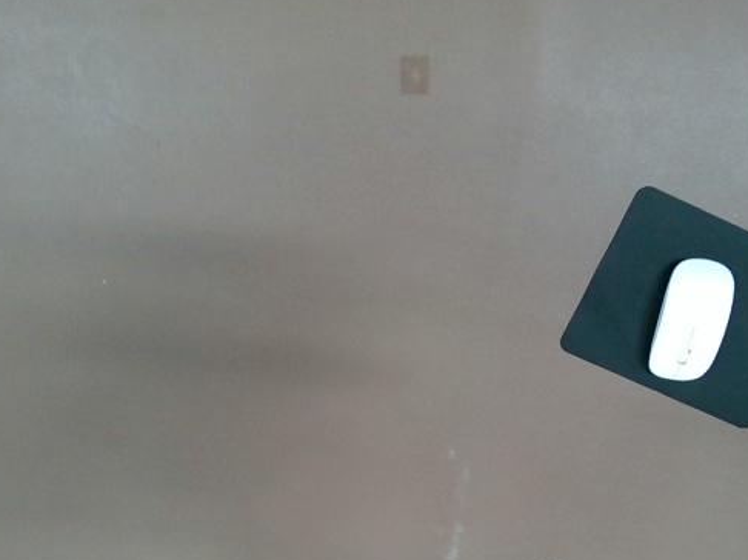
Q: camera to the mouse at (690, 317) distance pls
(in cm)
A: 52.2 cm
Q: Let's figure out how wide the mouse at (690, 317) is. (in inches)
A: 2.3 in
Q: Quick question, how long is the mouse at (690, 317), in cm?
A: 11.2 cm
